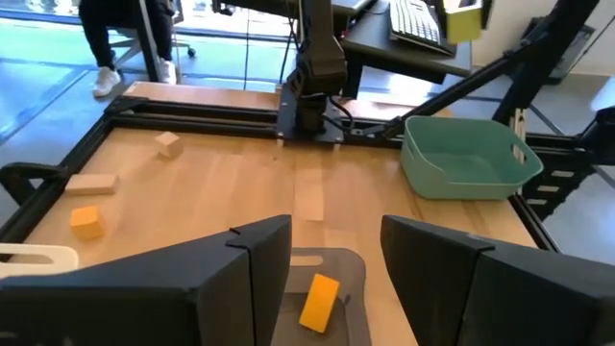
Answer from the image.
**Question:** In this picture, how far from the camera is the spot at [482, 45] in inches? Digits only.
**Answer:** 94.9

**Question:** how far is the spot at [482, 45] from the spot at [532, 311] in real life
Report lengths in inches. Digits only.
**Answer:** 114.0

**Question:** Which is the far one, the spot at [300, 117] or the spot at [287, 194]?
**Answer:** spot at [300, 117]

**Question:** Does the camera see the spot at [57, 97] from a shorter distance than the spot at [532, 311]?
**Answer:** nope

